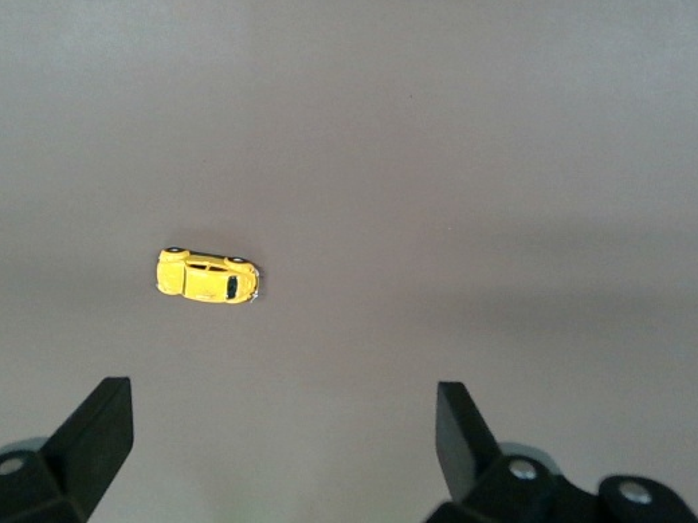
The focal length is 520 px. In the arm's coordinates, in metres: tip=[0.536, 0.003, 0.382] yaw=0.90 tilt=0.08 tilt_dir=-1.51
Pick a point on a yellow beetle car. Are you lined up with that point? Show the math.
Yellow beetle car: pixel (195, 275)
Going straight down, the gripper lands at: (330, 199)
Offset right in the image ≈ -0.136 m
Offset up in the image ≈ -0.073 m
Image right, in the arm's axes = (cos(yaw), sin(yaw)) = (cos(0.90), sin(0.90)) = (0.622, 0.783)
Image up, in the arm's axes = (-sin(yaw), cos(yaw)) = (-0.783, 0.622)
Move = offset right * image right + offset up * image up = -0.136 * (0.622, 0.783) + (-0.073) * (-0.783, 0.622) = (-0.027, -0.152) m
Target = tip + move = (0.536, 0.003) + (-0.027, -0.152) = (0.509, -0.149) m
Distance to move = sqrt((-0.027)^2 + (-0.152)^2) = 0.154 m
Lined up (within 0.02 m)? 0.154 >= 0.02, so no
